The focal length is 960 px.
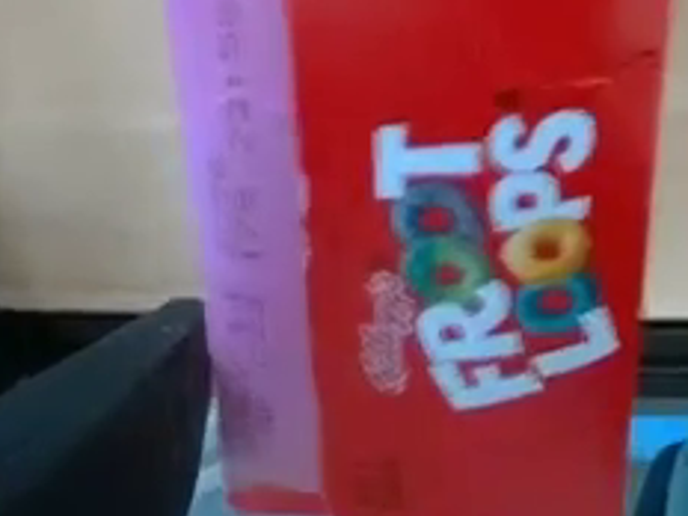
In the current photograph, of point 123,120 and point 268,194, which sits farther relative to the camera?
point 123,120

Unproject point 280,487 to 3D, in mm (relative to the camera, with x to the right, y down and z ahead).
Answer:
(-7, 24, 104)

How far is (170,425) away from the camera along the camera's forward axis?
0.304 feet

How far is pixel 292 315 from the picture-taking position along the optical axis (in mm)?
90

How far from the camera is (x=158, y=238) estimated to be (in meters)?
0.245

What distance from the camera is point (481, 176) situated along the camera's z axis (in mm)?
78

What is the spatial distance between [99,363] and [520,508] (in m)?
0.043

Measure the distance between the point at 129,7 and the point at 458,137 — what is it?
0.509ft

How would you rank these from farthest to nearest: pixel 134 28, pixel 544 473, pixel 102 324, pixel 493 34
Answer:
pixel 102 324 > pixel 134 28 > pixel 544 473 > pixel 493 34

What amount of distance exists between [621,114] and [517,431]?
0.033 metres

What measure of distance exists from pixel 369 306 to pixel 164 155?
15.4 cm

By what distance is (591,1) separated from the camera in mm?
70

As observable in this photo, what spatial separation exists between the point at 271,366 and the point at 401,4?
3.8cm

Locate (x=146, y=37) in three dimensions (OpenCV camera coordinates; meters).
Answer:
(-0.044, -0.050, 0.217)

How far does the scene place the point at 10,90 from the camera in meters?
0.232

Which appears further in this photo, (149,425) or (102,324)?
(102,324)

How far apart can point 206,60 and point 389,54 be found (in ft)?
0.050

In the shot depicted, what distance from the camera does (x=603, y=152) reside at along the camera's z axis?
0.250 feet

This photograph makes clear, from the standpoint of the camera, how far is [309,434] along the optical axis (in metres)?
0.098

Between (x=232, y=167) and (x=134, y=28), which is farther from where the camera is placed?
(x=134, y=28)

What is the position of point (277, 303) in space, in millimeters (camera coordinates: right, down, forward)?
(-6, 4, 89)

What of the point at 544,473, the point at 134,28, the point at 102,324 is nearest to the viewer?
the point at 544,473

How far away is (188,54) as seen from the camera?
0.078 meters
